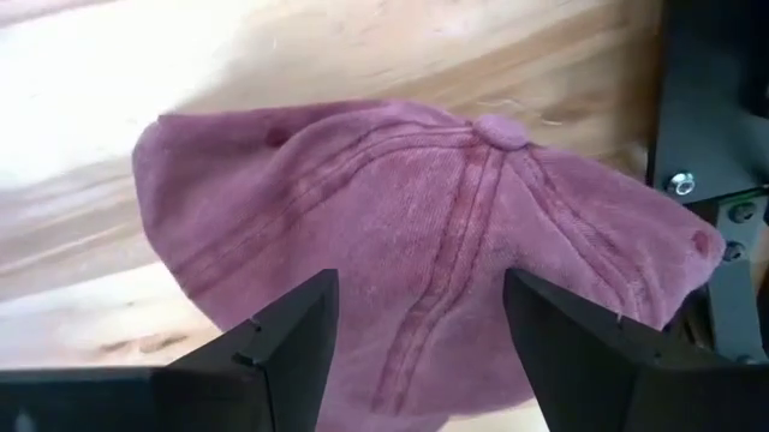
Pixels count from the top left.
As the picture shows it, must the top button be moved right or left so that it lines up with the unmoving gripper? left
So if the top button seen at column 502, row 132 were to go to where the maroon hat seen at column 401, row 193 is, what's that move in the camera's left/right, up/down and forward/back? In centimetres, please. left 3.3, then down 2.0, then back 0.2
